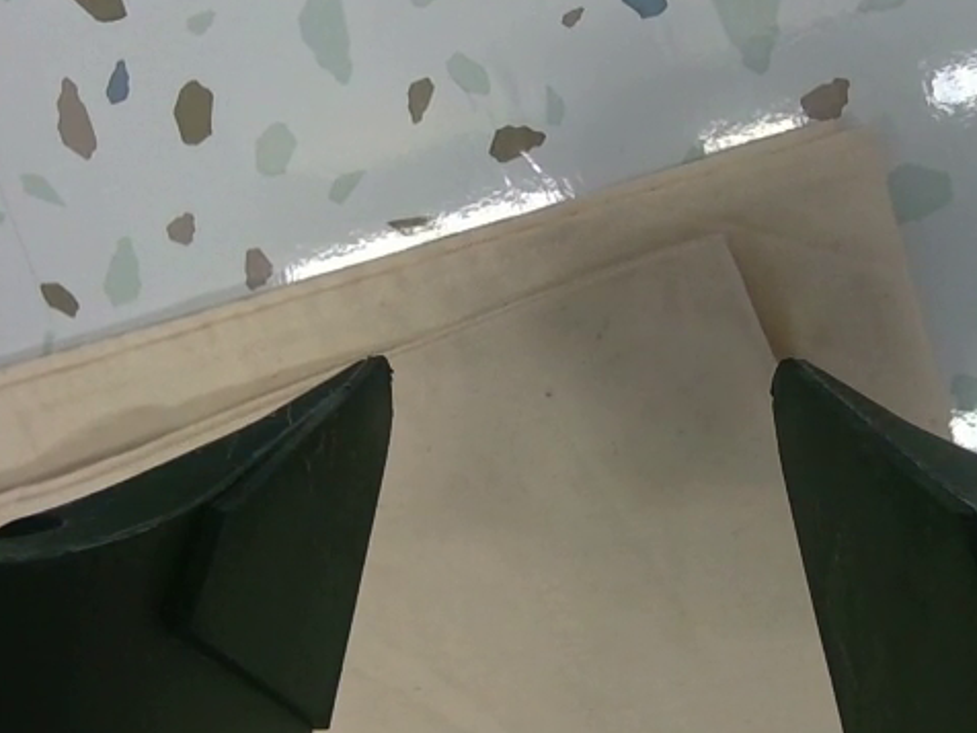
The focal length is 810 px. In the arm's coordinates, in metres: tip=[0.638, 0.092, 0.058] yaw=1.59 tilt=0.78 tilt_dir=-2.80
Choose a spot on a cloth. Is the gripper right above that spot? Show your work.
Cloth: at (573, 477)
Spot straight below the gripper: (625, 341)
Gap right in the picture ≈ -0.014 m
Gap up in the picture ≈ -0.034 m
Picture right, in the arm's axes = (cos(yaw), sin(yaw)) = (cos(1.59), sin(1.59)) = (-0.019, 1.000)
Picture up, in the arm's axes = (-sin(yaw), cos(yaw)) = (-1.000, -0.019)
Move = gap right × picture right + gap up × picture up = -0.014 × (-0.019, 1.000) + (-0.034) × (-1.000, -0.019) = (0.034, -0.013) m
Target = tip + move = (0.638, 0.092) + (0.034, -0.013) = (0.672, 0.079) m
Distance to move = √(0.034² + (-0.013)²) = 0.036 m
Lined up (within 0.02 m)? 0.036 ≥ 0.02, so no
